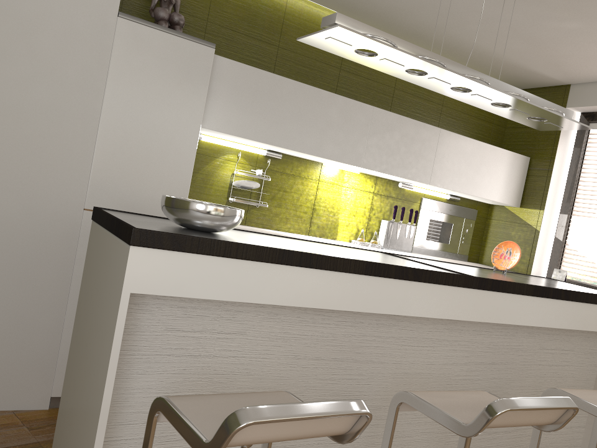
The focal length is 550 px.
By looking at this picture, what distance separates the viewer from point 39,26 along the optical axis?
2.63m

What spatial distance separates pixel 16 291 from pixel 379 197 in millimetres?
2665

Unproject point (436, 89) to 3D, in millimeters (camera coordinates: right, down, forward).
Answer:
(686, -667, 2748)

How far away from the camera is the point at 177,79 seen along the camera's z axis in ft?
9.80

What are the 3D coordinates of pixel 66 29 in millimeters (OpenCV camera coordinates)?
(-1128, -946, 2687)

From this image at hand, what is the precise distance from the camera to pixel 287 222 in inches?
156

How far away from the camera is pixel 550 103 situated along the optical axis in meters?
2.91

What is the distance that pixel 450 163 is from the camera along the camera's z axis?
13.9 feet

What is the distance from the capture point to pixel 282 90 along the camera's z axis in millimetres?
3452

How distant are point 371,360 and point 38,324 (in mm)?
1683

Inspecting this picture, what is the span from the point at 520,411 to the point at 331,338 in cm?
83

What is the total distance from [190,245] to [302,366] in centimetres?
81

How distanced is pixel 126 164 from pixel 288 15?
1638mm

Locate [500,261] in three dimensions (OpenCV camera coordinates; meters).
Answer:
(1.18, 0.22, 3.22)

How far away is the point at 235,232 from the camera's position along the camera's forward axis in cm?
231

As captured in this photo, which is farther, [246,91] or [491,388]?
[246,91]

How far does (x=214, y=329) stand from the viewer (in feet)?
6.64

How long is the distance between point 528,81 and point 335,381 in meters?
3.42

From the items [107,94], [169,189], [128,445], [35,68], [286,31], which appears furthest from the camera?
[286,31]

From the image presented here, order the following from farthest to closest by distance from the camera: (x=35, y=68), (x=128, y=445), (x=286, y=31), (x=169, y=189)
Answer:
(x=286, y=31)
(x=169, y=189)
(x=35, y=68)
(x=128, y=445)

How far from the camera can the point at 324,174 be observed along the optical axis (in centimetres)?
408

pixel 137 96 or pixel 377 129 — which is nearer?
pixel 137 96

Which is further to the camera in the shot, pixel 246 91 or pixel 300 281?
pixel 246 91
